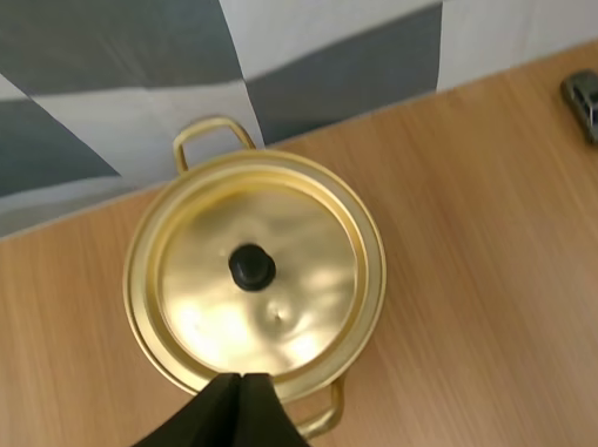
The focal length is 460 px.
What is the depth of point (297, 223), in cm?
31.1
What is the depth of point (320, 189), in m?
0.309
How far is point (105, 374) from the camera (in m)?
0.368
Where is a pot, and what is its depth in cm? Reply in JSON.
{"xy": [256, 276], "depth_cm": 27.7}
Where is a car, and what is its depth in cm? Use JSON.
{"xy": [593, 107], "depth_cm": 36.1}
